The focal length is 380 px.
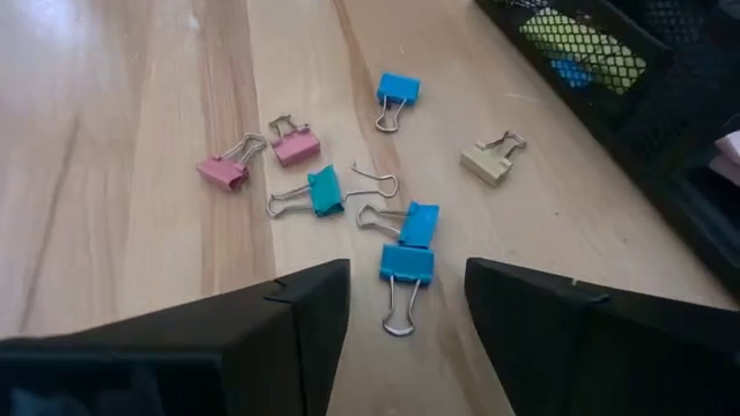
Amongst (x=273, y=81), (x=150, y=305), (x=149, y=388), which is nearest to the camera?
(x=149, y=388)

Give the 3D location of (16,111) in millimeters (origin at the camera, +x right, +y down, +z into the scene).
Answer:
(-147, -40, 153)

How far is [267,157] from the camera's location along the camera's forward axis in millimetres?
139

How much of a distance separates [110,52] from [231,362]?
18.5cm

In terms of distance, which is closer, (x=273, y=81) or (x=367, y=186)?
(x=367, y=186)

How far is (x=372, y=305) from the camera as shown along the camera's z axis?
111 mm

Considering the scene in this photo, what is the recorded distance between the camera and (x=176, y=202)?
0.130 metres

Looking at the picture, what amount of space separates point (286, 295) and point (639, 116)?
0.446ft

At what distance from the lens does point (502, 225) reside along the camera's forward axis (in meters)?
0.124

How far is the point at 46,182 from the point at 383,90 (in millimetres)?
130

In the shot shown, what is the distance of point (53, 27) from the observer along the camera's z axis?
0.592 ft

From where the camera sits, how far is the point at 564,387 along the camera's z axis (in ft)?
0.217

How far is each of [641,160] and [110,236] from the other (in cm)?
18.1

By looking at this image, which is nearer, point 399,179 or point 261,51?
point 399,179

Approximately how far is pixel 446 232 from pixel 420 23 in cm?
11.0

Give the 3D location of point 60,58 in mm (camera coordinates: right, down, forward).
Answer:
(-142, -69, 169)

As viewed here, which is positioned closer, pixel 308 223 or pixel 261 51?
pixel 308 223

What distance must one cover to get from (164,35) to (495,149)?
16.1cm

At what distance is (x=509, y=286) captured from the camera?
0.083m

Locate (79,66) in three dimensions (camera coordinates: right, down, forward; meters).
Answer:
(-0.132, -0.064, 0.166)

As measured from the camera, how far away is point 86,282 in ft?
0.381

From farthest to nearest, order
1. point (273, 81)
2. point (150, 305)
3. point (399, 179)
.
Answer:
point (273, 81)
point (399, 179)
point (150, 305)

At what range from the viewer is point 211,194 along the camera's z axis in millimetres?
131
